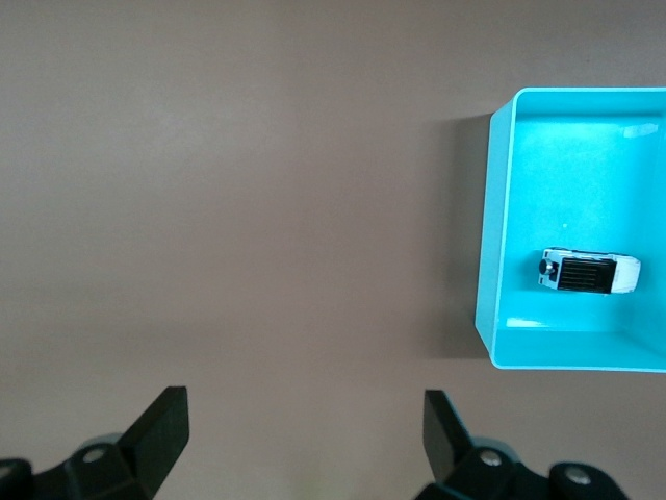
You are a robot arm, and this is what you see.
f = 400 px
### If I'm looking through this camera, how far away is pixel (400, 476)?
619 mm

### So how far away from us is the box seen at (489, 229) in this picture?
517 mm

### Give me the depth of pixel (274, 125).
536 mm

### I want to know how far pixel (25, 421) is from the camera.
627 mm

### what is distance of pixel (367, 264) to the camera
564 mm

### Estimate the real-world distance between pixel (274, 125) and the box seen at (489, 229).
313 mm

